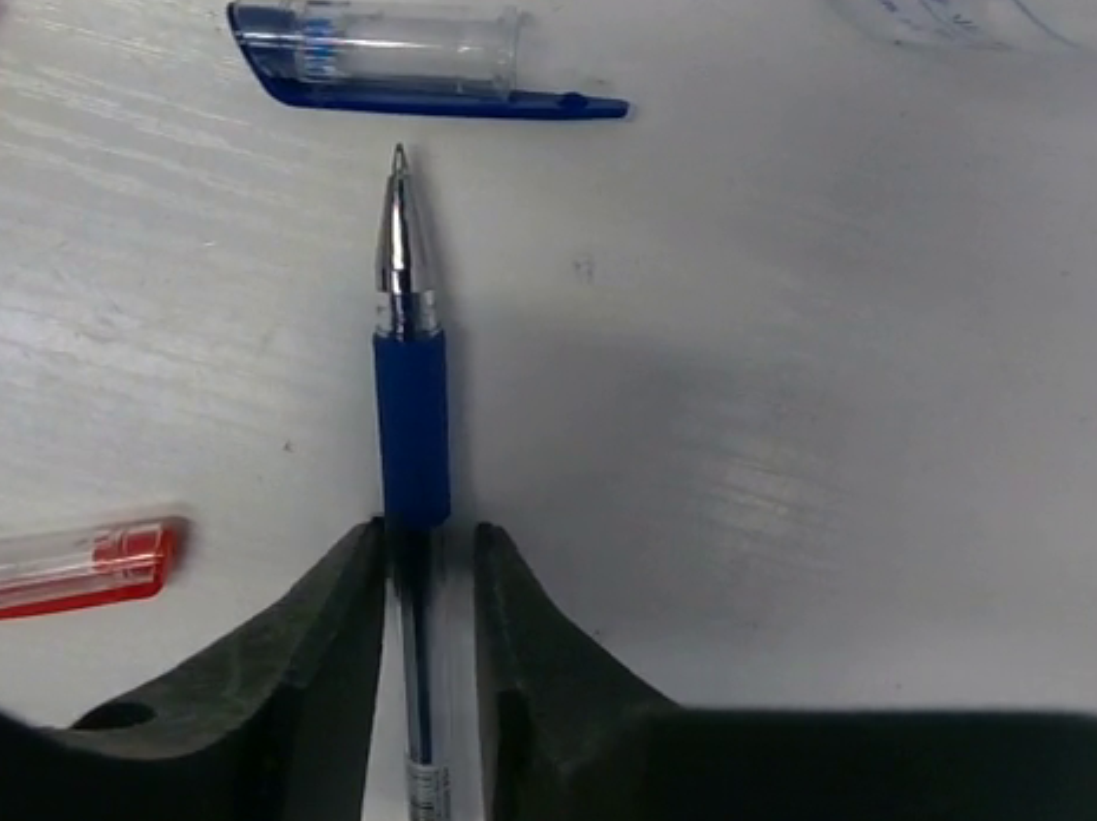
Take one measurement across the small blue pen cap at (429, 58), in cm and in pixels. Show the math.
True size ≈ 1.3 cm
Opposite edges: (427, 113), (431, 7)
Size in pixels = √((431 − 427)² + (113 − 7)²) = 106 px
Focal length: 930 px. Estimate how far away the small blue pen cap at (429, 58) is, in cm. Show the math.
Depth = focal length × true size / size in pixels = 930 × 1.3 / 106 = 11.4 cm
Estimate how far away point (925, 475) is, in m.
0.141
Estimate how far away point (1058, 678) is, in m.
0.155
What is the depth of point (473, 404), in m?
0.139
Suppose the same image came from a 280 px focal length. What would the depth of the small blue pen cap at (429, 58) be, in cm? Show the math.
Depth = focal length × true size / size in pixels = 280 × 1.3 / 106 = 3.4 cm
